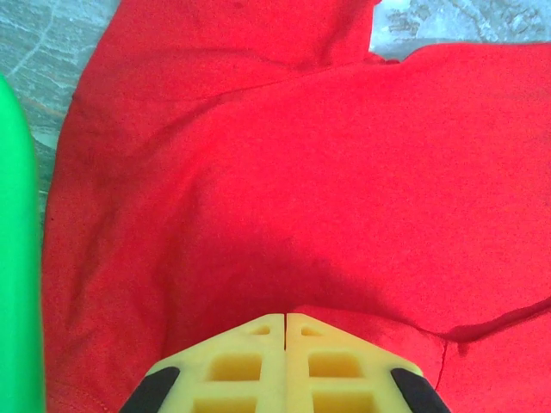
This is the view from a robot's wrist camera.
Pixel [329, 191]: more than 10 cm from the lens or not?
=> yes
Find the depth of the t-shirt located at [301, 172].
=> 23.3 cm
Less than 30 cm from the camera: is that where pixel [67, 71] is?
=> yes
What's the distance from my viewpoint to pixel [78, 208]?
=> 18.9 cm
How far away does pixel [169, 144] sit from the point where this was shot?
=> 20.6 cm
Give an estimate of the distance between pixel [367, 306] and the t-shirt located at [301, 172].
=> 10.2 cm
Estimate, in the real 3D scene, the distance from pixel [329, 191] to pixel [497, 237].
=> 15.1 cm
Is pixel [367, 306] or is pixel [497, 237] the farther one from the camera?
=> pixel [497, 237]
